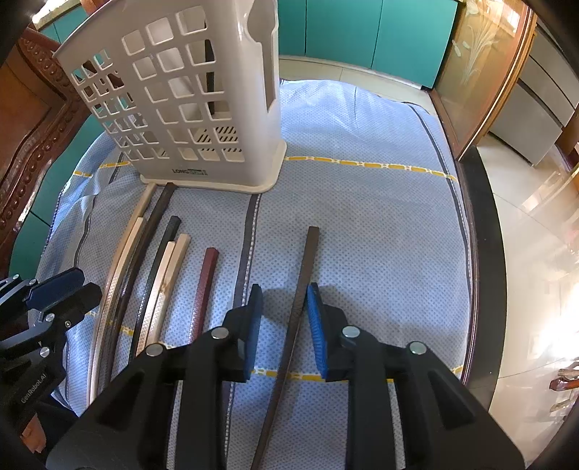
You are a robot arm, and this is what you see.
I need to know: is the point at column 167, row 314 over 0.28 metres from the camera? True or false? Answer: False
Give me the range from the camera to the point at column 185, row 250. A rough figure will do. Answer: Approx. 14 centimetres
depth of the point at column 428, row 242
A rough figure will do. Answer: Approx. 14 centimetres
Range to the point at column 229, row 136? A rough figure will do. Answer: Approx. 12 centimetres
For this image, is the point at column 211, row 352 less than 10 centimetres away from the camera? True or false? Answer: True
